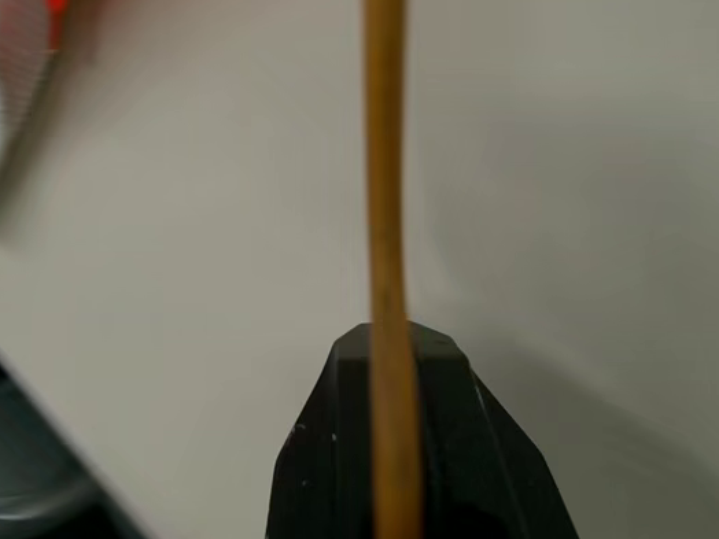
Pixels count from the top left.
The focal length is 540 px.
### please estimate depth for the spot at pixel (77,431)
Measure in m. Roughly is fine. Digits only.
0.15

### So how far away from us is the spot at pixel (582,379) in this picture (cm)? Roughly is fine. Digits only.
11

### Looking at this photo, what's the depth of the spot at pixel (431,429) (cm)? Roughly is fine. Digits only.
7

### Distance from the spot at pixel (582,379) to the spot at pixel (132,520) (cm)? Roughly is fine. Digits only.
12

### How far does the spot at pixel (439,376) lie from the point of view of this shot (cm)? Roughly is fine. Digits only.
7

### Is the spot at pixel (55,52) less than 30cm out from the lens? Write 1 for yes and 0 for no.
1

